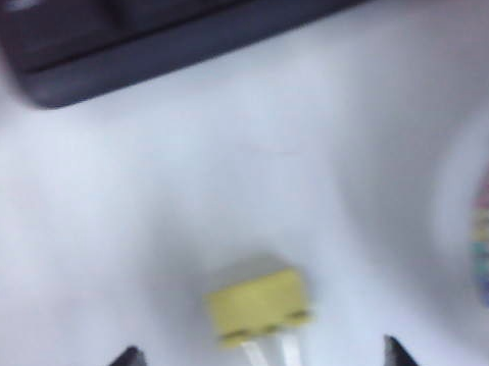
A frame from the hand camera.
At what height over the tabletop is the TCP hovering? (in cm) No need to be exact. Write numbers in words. four centimetres
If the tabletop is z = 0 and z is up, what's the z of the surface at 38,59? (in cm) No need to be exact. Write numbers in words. two centimetres
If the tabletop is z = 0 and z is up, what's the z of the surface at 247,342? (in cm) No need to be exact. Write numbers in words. zero centimetres
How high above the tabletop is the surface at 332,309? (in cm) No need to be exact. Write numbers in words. zero centimetres
